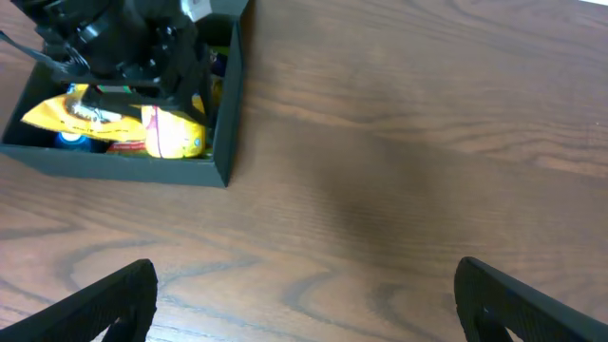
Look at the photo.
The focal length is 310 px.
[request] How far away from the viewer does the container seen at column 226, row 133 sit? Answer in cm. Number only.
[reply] 33.4
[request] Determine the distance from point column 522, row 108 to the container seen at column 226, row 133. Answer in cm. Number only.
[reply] 41.5
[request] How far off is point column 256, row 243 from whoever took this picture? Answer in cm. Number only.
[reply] 33.9
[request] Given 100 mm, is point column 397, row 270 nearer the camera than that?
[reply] no
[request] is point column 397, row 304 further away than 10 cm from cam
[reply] yes
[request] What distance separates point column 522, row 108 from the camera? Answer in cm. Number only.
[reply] 43.8
